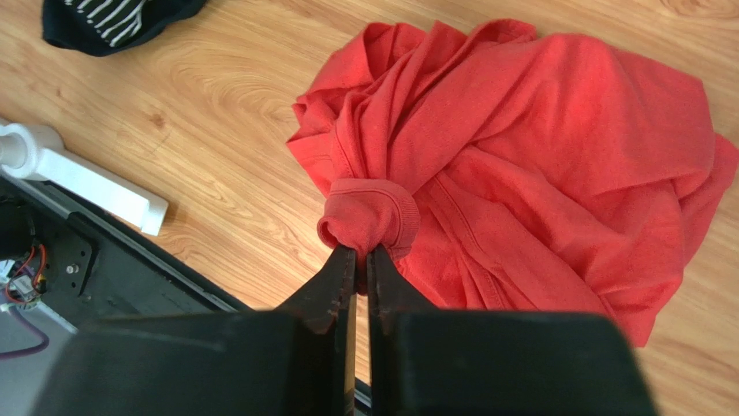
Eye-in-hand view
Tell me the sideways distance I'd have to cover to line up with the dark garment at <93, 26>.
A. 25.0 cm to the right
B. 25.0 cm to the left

B. 25.0 cm to the left

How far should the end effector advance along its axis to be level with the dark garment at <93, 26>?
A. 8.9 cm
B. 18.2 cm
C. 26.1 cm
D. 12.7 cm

C. 26.1 cm

